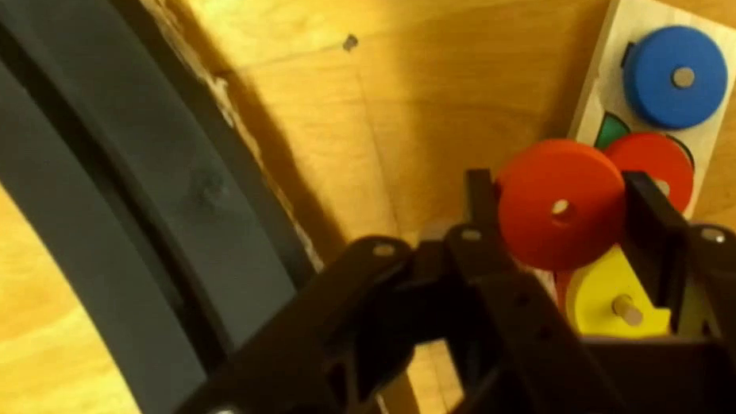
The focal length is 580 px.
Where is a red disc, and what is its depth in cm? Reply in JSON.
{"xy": [652, 156], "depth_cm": 20.8}
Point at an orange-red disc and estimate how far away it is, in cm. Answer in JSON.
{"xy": [537, 230], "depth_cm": 16.0}
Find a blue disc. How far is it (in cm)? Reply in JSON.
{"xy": [677, 78], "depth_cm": 20.7}
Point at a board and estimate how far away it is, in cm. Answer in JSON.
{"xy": [724, 40], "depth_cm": 21.9}
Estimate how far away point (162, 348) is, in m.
0.177
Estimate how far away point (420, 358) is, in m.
0.229
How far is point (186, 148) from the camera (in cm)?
17.1
